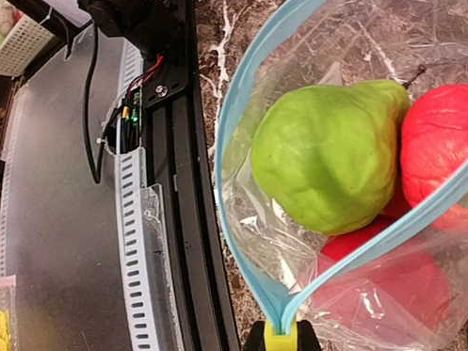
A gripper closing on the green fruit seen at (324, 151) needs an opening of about 6 cm.
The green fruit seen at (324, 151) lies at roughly 12 cm from the camera.
